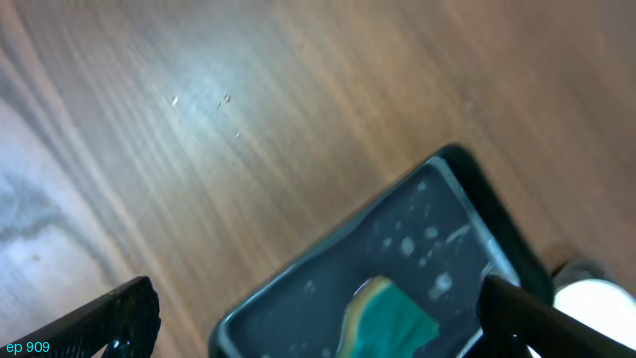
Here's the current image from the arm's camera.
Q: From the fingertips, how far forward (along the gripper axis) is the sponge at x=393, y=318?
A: about 11.5 centimeters
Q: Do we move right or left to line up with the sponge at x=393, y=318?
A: right
